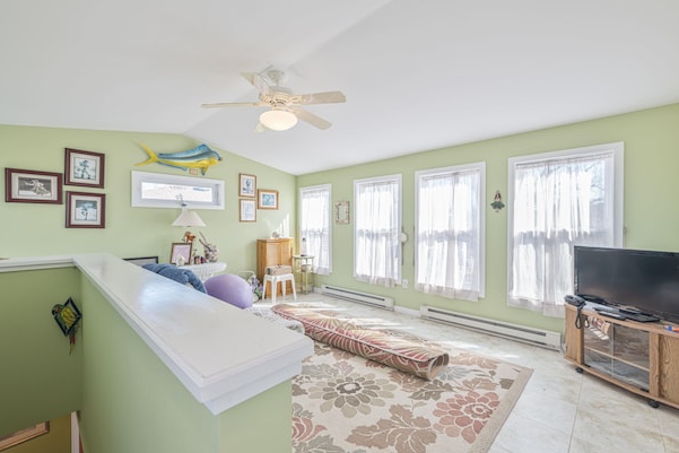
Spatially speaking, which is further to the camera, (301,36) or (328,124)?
(328,124)

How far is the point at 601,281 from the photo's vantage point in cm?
251

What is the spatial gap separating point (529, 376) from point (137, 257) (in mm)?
4706

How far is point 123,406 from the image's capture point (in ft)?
3.72

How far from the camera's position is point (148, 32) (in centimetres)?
184

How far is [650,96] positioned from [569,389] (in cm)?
245

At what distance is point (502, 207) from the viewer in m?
3.31

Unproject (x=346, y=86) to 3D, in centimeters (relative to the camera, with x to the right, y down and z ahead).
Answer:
(6, -130, 266)

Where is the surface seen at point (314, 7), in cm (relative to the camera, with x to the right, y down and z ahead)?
(-15, -135, 177)

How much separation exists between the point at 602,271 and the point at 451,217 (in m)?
1.56

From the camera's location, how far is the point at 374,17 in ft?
6.10

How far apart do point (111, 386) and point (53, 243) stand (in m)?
3.10

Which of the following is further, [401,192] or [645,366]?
[401,192]

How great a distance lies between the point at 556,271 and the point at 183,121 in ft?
15.4

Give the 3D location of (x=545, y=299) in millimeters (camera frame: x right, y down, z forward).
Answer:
(2139, 762, 3010)

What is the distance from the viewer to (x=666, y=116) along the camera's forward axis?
2.46 metres

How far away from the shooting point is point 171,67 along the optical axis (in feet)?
7.59

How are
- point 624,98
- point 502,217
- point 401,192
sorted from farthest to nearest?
point 401,192 > point 502,217 > point 624,98

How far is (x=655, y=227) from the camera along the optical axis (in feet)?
8.21

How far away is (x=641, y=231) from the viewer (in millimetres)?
2561

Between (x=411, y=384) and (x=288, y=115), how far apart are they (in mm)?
2376

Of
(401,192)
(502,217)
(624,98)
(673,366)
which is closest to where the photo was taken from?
(673,366)

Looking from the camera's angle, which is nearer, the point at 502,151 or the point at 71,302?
the point at 71,302
